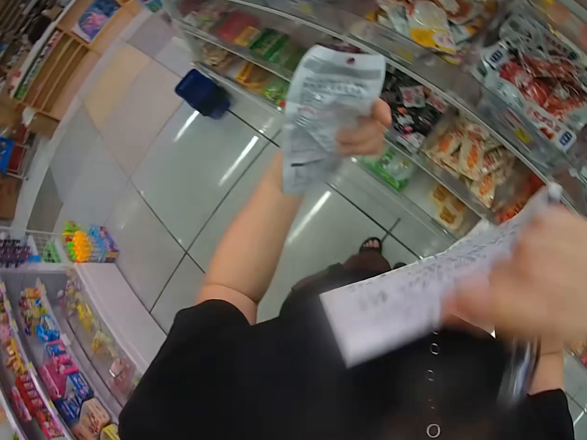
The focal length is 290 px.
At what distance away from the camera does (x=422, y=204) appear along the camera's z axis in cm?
89.8

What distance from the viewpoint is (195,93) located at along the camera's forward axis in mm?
1463

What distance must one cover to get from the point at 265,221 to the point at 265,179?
0.167 ft

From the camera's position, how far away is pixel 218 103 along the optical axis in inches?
60.41

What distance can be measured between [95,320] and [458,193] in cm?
159.1

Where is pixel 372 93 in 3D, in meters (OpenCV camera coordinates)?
(0.069, -0.117, 0.240)

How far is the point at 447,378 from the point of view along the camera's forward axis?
17.9 centimetres

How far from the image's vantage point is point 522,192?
570 mm

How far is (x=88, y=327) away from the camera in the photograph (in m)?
1.21

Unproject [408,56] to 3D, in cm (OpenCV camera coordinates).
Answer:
(18.8, -28.9, 41.4)

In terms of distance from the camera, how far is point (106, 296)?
1.36m

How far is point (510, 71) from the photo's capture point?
0.32 metres

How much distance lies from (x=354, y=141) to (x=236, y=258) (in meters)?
0.20

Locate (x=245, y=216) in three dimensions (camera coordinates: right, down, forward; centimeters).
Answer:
(-6.0, -0.4, 35.4)

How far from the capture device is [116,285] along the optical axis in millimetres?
1466
